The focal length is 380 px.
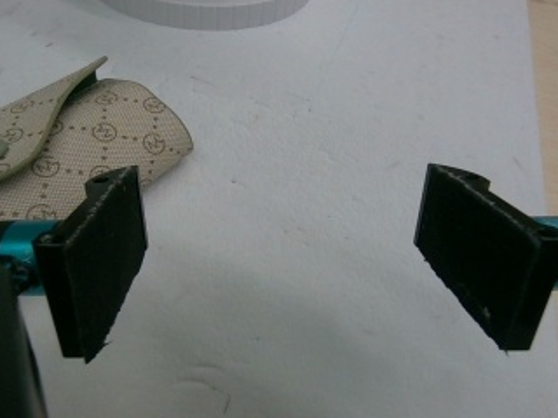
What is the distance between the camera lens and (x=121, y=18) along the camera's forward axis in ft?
0.74

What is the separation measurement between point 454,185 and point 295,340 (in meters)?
0.07

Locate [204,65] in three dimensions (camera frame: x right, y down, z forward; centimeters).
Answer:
(-4.2, -8.0, 20.9)

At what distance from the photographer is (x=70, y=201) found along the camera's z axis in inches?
4.78

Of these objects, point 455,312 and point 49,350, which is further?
point 455,312

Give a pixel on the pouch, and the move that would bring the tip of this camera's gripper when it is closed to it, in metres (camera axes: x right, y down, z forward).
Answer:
(13,183), offset (-0.085, -0.014, 0.001)

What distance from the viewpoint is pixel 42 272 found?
0.07 meters

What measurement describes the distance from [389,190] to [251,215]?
0.06 meters

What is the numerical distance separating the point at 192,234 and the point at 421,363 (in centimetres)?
9.1

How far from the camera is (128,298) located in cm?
12.5

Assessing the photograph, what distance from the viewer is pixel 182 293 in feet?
0.42

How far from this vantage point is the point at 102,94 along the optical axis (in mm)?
147

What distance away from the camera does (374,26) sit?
262 millimetres

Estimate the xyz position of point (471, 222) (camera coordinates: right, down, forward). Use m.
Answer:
(0.044, 0.003, 0.089)

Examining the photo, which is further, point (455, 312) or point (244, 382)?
point (455, 312)

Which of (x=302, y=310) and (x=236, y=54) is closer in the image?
(x=302, y=310)

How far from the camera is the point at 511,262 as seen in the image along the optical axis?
3.08 inches

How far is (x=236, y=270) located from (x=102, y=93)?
0.09 m
